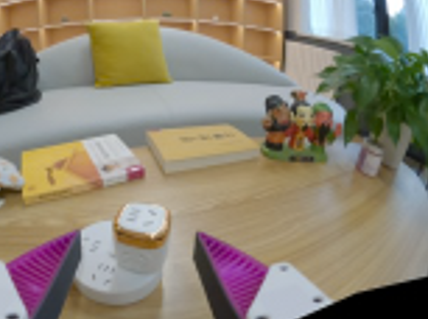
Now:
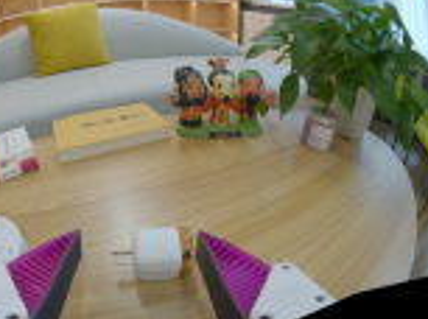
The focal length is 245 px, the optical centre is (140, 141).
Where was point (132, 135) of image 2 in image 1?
[230, 153]
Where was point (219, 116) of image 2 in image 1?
[297, 142]
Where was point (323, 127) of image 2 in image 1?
[374, 156]
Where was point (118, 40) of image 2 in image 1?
[178, 61]
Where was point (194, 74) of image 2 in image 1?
[283, 103]
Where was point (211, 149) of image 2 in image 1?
[293, 170]
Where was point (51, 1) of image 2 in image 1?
[103, 14]
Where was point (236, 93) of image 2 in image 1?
[313, 123]
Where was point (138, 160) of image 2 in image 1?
[237, 176]
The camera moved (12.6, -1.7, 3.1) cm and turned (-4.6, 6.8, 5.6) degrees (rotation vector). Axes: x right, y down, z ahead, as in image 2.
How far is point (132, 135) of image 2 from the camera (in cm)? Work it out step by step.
Match in image 1: (230, 153)
Lens distortion: too large to triangulate
Depth ~ 41.4 cm
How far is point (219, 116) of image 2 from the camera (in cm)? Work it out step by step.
Match in image 1: (297, 142)
Lens distortion: too large to triangulate
Depth ~ 44.6 cm
